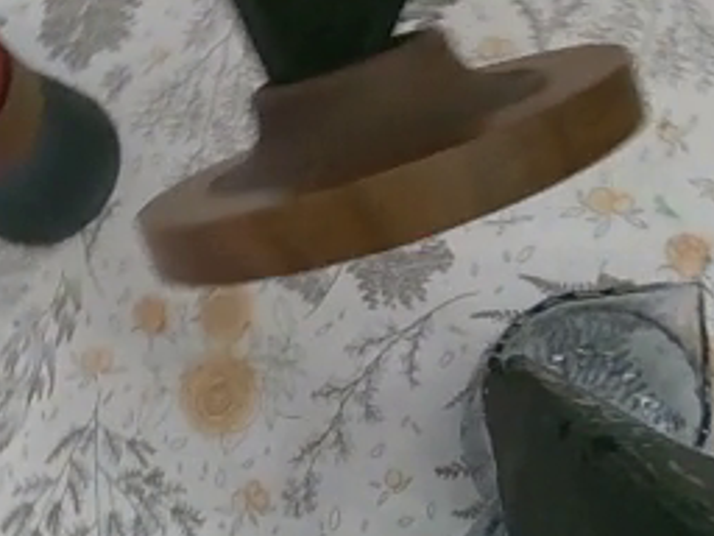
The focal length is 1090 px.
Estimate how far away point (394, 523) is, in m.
0.480
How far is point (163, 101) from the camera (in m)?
0.585
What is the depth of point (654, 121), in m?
0.494
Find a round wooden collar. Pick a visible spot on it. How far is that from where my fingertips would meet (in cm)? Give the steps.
Where the fingertips would meet: pixel (199, 383), depth: about 14.9 cm
Round wooden collar: pixel (380, 154), depth: about 18.8 cm
Ahead = object depth - fingertip depth = 18.8 - 14.9 = 3.9 cm
Right of the fingertips: about 3.1 cm
Down from the fingertips: about -3.4 cm
Distance = sqrt(ahead^2 + right^2 + down^2) = sqrt(3.9^2 + 3.1^2 + (-3.4)^2) = 6.0 cm
